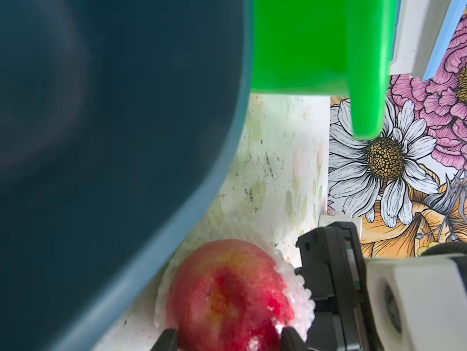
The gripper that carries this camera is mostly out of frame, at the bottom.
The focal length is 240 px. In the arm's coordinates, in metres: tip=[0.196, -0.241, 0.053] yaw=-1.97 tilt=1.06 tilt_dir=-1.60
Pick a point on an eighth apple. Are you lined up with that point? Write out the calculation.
Eighth apple: at (227, 297)
Spot straight below the gripper: (231, 343)
Error right in the image ≈ 0.006 m
Error up in the image ≈ 0.013 m
Image right, in the arm's axes = (cos(yaw), sin(yaw)) = (cos(-1.97), sin(-1.97)) = (-0.389, -0.921)
Image up, in the arm's axes = (-sin(yaw), cos(yaw)) = (0.921, -0.389)
Move = error right × image right + error up × image up = 0.006 × (-0.389, -0.921) + 0.013 × (0.921, -0.389) = (0.010, -0.011) m
New position = tip + move = (0.196, -0.241) + (0.010, -0.011) = (0.206, -0.252) m
Distance to move = √(0.010² + (-0.011)²) = 0.015 m
Lined up (within 0.02 m)? 0.015 < 0.02, so yes
